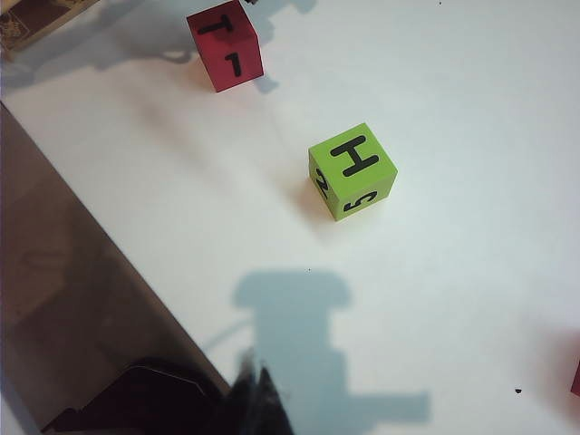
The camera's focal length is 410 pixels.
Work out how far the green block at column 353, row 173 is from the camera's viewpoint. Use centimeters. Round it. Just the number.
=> 31
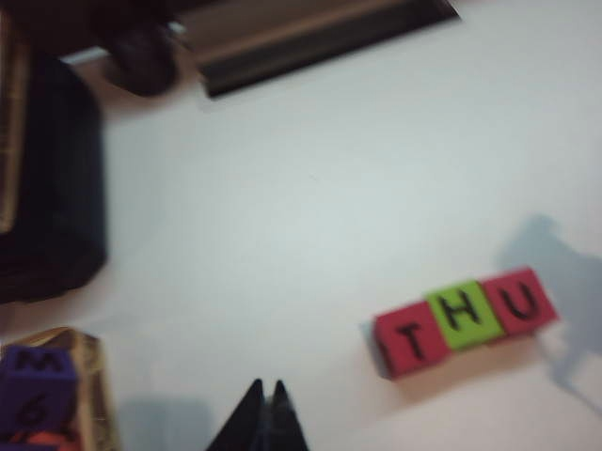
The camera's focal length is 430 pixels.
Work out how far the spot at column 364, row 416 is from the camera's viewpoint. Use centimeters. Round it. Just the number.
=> 40
